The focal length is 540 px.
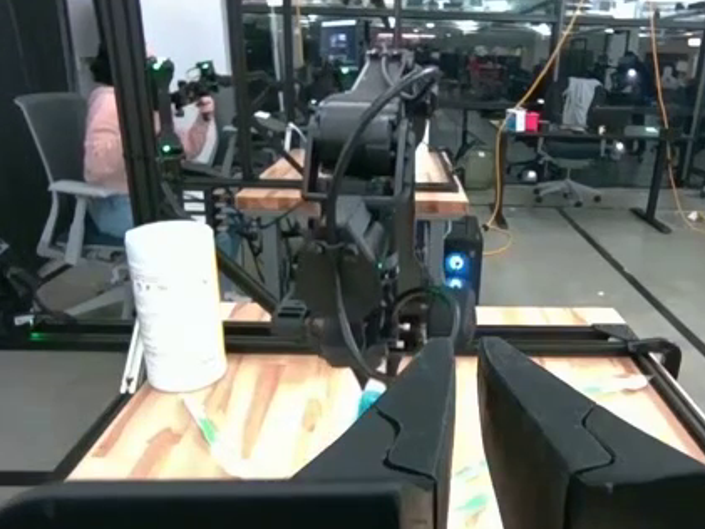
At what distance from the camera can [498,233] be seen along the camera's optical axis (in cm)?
391.8

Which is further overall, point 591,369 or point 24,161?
point 24,161

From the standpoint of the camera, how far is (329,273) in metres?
0.38

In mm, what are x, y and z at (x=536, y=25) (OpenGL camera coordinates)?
(1414, 1832, -4066)

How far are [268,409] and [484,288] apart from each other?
238.8cm

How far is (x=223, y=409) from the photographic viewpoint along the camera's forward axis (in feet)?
2.37

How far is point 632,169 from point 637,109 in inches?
29.50

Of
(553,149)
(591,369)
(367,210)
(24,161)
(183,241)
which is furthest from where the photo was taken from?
(553,149)

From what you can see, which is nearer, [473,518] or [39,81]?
[473,518]

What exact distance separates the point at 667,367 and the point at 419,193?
3.799ft

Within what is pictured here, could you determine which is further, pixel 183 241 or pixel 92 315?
pixel 92 315

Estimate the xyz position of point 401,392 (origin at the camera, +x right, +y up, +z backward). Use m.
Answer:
(0.007, -0.019, -0.080)

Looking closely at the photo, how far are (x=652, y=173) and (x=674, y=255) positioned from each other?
4.022ft

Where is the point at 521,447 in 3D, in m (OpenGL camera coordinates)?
(0.026, -0.028, -0.081)

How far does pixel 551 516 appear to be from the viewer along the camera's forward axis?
6.9cm

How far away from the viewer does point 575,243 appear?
12.113ft

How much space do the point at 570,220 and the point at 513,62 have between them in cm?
131.7

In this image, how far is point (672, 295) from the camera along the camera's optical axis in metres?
2.83

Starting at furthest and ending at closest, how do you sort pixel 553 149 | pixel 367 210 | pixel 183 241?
1. pixel 553 149
2. pixel 183 241
3. pixel 367 210

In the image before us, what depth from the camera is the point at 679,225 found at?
13.277 ft

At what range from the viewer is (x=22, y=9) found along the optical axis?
11.571 ft

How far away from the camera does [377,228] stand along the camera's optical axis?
0.41 metres

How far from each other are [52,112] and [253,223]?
1.08 metres
